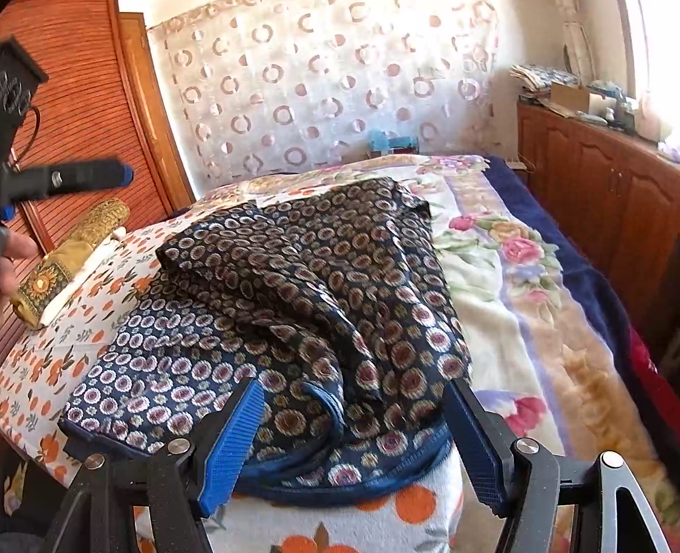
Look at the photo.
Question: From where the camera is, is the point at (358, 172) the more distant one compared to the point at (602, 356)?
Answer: Yes.

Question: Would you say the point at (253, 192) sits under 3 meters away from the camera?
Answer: Yes.

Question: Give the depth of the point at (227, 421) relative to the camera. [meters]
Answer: 0.08 meters.

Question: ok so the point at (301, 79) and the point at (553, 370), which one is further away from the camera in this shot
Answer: The point at (301, 79).

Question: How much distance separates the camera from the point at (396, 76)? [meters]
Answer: 1.76 meters.

